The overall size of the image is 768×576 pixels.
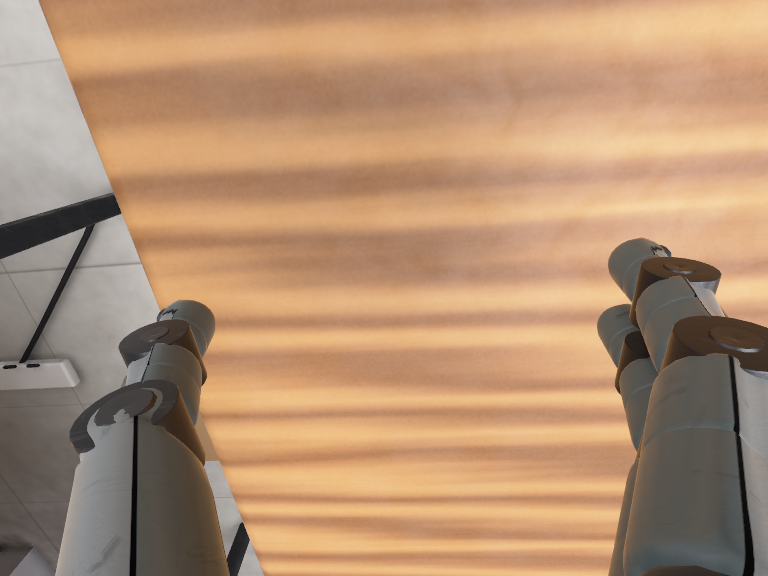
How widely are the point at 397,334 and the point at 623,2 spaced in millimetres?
195

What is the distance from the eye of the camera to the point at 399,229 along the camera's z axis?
0.208m

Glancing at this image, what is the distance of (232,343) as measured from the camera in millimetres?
246

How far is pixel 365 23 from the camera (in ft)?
0.551

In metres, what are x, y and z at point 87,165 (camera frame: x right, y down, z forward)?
(-0.752, -0.311, 0.950)

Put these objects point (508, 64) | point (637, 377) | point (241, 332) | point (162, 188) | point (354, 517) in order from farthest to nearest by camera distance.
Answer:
point (354, 517) > point (241, 332) > point (162, 188) > point (508, 64) > point (637, 377)

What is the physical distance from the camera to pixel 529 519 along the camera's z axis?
12.24 inches

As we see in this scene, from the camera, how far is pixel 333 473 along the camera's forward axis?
296 millimetres

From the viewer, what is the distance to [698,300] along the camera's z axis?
0.077 m

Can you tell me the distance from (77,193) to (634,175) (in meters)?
1.237

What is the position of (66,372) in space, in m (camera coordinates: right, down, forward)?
(-1.020, 0.272, 1.204)

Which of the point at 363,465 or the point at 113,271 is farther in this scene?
the point at 113,271

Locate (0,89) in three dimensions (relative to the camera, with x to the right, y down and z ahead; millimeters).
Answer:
(-902, -467, 882)

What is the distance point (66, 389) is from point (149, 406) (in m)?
1.616

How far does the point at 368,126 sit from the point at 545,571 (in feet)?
1.323

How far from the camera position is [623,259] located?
11.0 centimetres

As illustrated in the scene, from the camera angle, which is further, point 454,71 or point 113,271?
point 113,271

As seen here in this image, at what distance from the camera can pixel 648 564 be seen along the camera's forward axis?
0.132 ft

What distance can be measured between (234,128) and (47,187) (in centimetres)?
114.1

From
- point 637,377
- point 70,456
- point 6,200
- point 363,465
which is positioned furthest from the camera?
point 70,456

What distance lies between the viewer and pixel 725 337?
0.213ft

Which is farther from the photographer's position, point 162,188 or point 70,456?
point 70,456

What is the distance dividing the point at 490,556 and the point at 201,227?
0.360m
